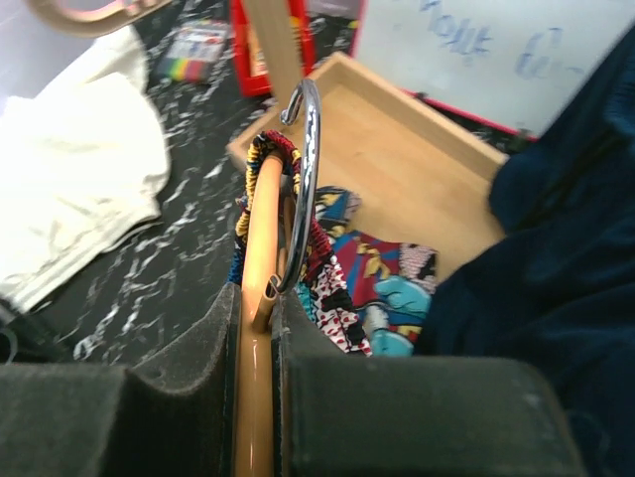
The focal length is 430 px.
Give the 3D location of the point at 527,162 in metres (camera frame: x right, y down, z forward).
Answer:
(0.263, -0.096, 0.563)

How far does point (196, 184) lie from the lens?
67.8cm

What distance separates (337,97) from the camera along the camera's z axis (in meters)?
0.70

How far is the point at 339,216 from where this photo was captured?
1.852ft

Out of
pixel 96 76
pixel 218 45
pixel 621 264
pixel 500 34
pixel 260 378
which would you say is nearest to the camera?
pixel 260 378

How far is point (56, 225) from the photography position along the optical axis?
631 mm

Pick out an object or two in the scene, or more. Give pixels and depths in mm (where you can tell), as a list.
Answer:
- slim light-orange hanger (259, 219)
- shallow wooden tray (398, 139): 661 mm
- dark navy garment (596, 248): 227 mm

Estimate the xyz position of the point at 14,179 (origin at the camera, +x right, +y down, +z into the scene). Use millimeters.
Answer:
(-502, -98, 670)

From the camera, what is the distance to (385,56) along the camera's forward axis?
667 millimetres

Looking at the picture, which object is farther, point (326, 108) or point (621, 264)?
point (326, 108)

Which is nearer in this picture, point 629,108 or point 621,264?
point 621,264

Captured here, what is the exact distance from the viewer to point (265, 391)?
111 mm

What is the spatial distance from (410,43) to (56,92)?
0.57 m

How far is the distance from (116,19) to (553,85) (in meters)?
0.52

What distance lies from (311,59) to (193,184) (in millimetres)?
275

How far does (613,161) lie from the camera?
0.30 meters

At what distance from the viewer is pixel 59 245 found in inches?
24.47

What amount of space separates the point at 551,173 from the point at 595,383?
1.195 feet
